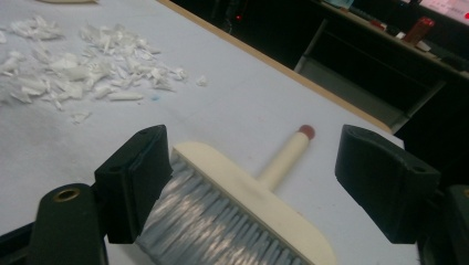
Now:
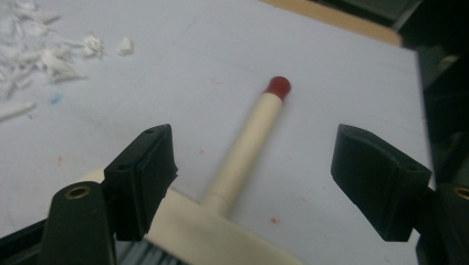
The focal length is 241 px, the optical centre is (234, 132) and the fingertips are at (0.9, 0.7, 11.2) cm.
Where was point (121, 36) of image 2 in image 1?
[199, 74]
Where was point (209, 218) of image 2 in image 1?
[262, 189]
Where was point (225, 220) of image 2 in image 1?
[272, 194]
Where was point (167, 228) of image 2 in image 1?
[234, 184]
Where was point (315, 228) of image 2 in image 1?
[326, 227]
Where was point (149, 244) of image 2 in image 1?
[220, 193]
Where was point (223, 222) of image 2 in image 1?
[272, 195]
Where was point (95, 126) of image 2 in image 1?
[179, 121]
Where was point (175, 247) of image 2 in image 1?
[239, 197]
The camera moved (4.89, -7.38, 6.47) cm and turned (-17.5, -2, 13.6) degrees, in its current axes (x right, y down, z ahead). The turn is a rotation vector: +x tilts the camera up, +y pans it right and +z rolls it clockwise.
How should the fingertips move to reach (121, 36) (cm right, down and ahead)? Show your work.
Match in image 1: (199, 74)
Lens distortion: small
Corrected for the turn = (199, 74) rotated by (17.5, 2, -13.6) degrees = (180, -1)
Parallax in x = 180 − 121 = 59 px
Pixels from centre = 180 − 234 = -54 px
Depth = (focal length × move right − pixels from centre × move ahead) ÷ parallax = (241 × 4.89 − (-54) × 6.47) ÷ 59 = (1178.49 − (-349.38)) ÷ 59 = 1527.87 ÷ 59 = 25.9 cm
Right of the camera = (x − centre x) × depth ÷ focal length = (121 − 234) × 25.9 ÷ 241 = -12.1 cm
Down from the camera = (y − centre y) × depth ÷ focal length = (36 − 132) × 25.9 ÷ 241 = -10.3 cm
From the fingertips = (right, down, depth) − fingertips = (-12.1, -10.3, 25.9) − (0.9, 0.7, 11.2) = (-13.0, -11.0, 14.7) cm
Between the fingers? no
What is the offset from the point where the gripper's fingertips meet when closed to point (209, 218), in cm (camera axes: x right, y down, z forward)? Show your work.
Match in image 1: (262, 189)
Lens distortion: small
Corrected for the turn = (262, 189) rotated by (17.5, 2, -13.6) degrees = (274, 106)
Parallax in y = 106 − 218 = -112 px
Pixels from centre = 106 − 132 = -26 px
Depth = (focal length × move down − pixels from centre × move ahead) ÷ parallax = (241 × (-7.38) − (-26) × 6.47) ÷ (-112) = (-1778.58 − (-168.22)) ÷ (-112) = -1610.36 ÷ (-112) = 14.4 cm
Right of the camera = (x − centre x) × depth ÷ focal length = (209 − 234) × 14.4 ÷ 241 = -1.5 cm
Down from the camera = (y − centre y) × depth ÷ focal length = (218 − 132) × 14.4 ÷ 241 = 5.1 cm
From the fingertips = (right, down, depth) − fingertips = (-1.5, 5.1, 14.4) − (0.9, 0.7, 11.2) = (-2.4, 4.4, 3.2) cm
Between the fingers? no
